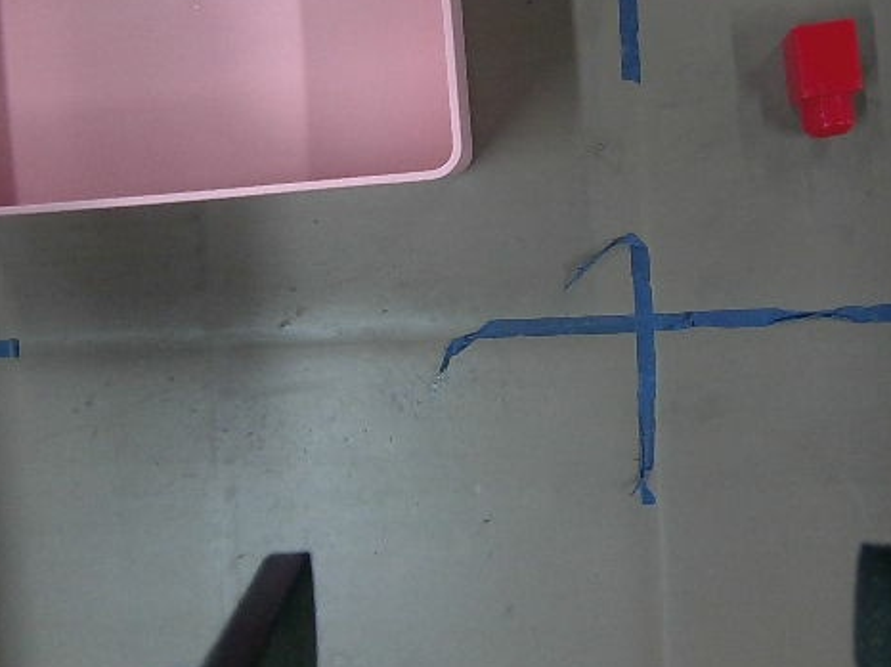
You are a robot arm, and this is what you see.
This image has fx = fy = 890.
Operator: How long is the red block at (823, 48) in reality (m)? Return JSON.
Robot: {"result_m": 0.057}
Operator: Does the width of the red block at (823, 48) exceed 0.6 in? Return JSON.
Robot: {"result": true}
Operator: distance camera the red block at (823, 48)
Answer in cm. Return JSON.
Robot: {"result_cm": 45.2}
